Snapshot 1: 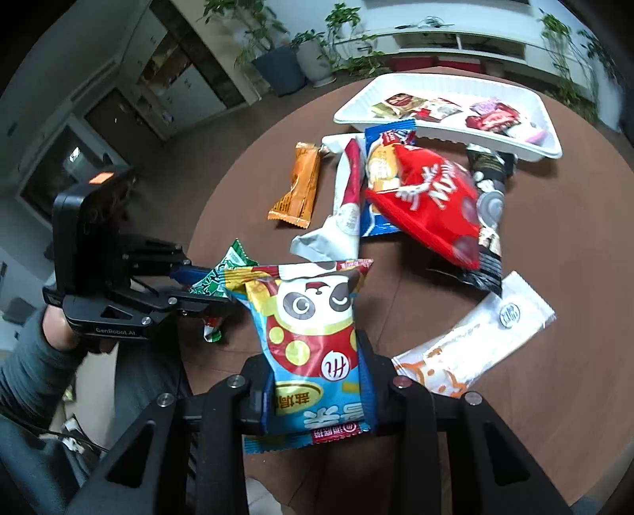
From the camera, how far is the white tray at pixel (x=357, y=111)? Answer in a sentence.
In this image, the depth of the white tray at pixel (x=357, y=111) is roughly 26.2 centimeters.
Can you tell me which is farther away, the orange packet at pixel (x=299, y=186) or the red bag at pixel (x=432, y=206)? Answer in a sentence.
Of the orange packet at pixel (x=299, y=186) and the red bag at pixel (x=432, y=206), the one sitting further away is the orange packet.
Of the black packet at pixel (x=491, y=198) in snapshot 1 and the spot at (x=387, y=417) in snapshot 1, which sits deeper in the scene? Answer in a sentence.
Of the black packet at pixel (x=491, y=198) in snapshot 1 and the spot at (x=387, y=417) in snapshot 1, the one sitting further away is the black packet at pixel (x=491, y=198) in snapshot 1.
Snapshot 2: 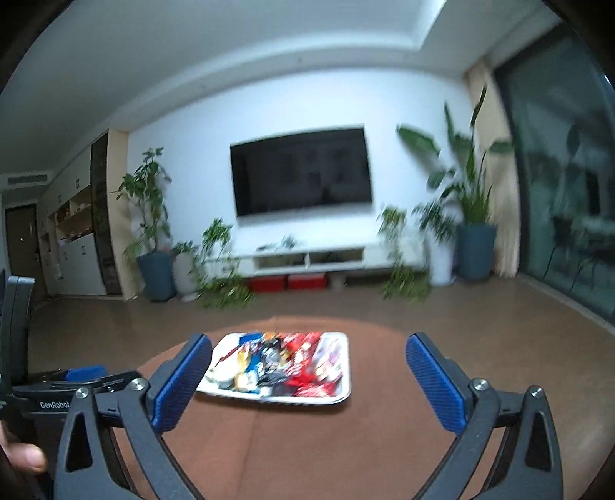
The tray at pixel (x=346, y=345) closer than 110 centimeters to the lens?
Yep.
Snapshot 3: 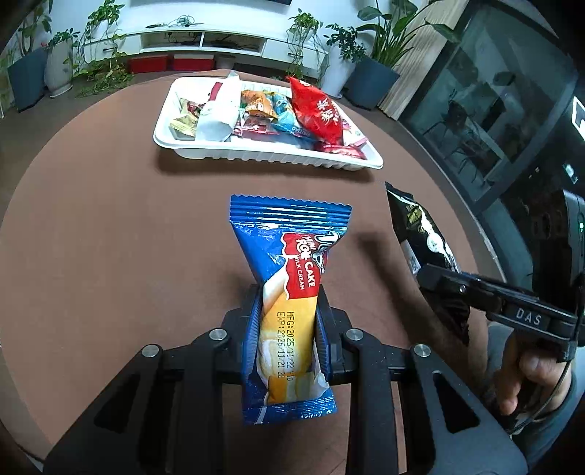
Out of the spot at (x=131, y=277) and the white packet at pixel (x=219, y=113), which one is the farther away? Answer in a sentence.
In this photo, of the spot at (x=131, y=277) and the white packet at pixel (x=219, y=113), the more distant one is the white packet at pixel (x=219, y=113).
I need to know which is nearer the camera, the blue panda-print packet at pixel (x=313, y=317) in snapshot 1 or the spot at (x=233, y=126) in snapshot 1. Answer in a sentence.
Of the blue panda-print packet at pixel (x=313, y=317) in snapshot 1 and the spot at (x=233, y=126) in snapshot 1, the shallower in depth is the blue panda-print packet at pixel (x=313, y=317) in snapshot 1.
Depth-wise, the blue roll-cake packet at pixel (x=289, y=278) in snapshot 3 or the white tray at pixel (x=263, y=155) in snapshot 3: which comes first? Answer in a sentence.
Of the two, the blue roll-cake packet at pixel (x=289, y=278) in snapshot 3 and the white tray at pixel (x=263, y=155) in snapshot 3, the one nearest the camera is the blue roll-cake packet.
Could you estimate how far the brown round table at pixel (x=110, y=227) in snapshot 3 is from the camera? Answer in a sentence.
The range from the camera to the brown round table at pixel (x=110, y=227) in snapshot 3 is 14.2 centimeters.
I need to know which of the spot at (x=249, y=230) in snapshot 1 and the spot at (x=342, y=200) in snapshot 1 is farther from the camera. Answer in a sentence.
Between the spot at (x=249, y=230) in snapshot 1 and the spot at (x=342, y=200) in snapshot 1, the greater distance from the camera belongs to the spot at (x=249, y=230) in snapshot 1.
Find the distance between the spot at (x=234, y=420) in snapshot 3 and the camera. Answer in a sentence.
The spot at (x=234, y=420) in snapshot 3 is at a depth of 10.2 centimeters.
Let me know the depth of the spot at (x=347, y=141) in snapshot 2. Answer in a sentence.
The camera's distance to the spot at (x=347, y=141) in snapshot 2 comes out to 201.4 centimeters.
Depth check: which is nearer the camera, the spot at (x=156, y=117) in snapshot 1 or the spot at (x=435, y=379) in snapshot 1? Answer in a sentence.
The nearer to the camera, of the spot at (x=156, y=117) in snapshot 1 and the spot at (x=435, y=379) in snapshot 1, is the spot at (x=435, y=379) in snapshot 1.
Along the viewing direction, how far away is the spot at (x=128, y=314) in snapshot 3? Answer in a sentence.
From where the picture was taken, the spot at (x=128, y=314) in snapshot 3 is about 11.6 centimeters away.
